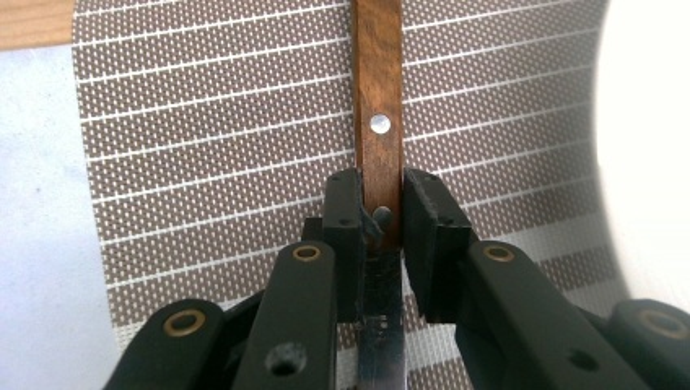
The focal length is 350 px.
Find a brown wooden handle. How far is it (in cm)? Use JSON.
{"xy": [375, 156], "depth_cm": 10.1}
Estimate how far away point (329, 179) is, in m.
0.095
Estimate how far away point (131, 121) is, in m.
0.113
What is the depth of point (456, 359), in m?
0.113
